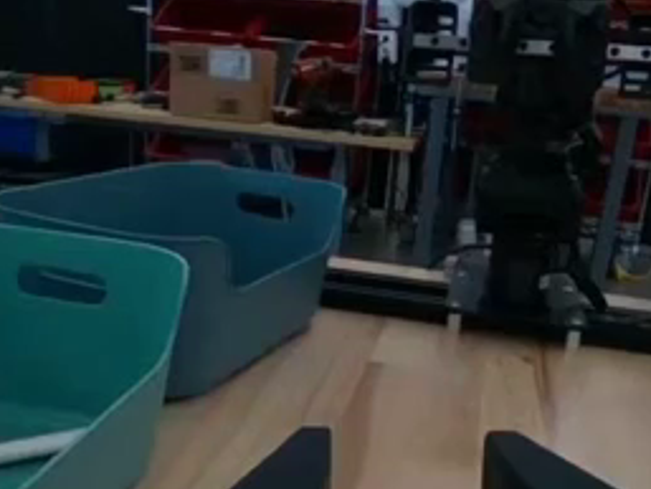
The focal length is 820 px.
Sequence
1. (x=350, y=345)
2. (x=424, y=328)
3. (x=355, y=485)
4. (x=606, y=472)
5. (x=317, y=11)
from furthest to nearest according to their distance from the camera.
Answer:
(x=317, y=11), (x=424, y=328), (x=350, y=345), (x=606, y=472), (x=355, y=485)

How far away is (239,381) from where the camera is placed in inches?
23.49

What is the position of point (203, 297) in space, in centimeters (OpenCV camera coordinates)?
(-7.8, 3.5, 53.0)

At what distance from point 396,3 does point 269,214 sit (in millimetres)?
2079

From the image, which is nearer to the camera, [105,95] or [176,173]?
[176,173]

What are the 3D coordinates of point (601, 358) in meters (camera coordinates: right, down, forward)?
(0.242, 0.100, 0.706)

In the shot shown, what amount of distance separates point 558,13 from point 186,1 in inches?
160.40

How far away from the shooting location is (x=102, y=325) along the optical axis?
1.617ft

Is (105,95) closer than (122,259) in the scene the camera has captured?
No

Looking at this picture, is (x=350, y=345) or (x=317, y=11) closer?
(x=350, y=345)

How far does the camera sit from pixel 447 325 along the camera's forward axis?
75.5 cm

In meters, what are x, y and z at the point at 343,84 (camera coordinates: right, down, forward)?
(0.070, -0.600, 3.207)

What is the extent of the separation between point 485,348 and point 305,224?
19.4cm

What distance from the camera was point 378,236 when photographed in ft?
11.313

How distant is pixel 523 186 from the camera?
71.1 cm

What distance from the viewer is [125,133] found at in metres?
3.325

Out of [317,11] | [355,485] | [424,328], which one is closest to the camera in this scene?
[355,485]

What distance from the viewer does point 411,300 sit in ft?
2.521

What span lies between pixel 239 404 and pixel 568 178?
1.142 ft

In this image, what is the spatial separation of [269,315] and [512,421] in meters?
0.195

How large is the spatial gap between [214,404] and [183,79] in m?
2.506

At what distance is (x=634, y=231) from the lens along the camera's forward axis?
12.628 feet

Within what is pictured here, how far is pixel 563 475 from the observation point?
8.6cm
